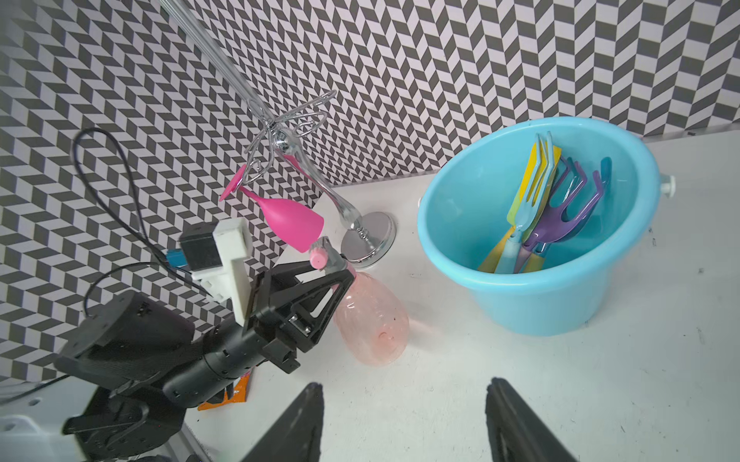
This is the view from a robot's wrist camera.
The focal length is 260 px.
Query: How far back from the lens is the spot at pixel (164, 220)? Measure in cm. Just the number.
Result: 63.4
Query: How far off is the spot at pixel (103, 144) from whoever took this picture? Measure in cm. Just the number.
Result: 54.6
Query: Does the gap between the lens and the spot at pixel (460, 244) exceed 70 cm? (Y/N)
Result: N
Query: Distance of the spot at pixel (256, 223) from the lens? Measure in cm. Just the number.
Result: 81.6
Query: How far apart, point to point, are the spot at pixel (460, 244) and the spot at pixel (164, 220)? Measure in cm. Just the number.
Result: 71.0
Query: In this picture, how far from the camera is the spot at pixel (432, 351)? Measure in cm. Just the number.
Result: 38.9
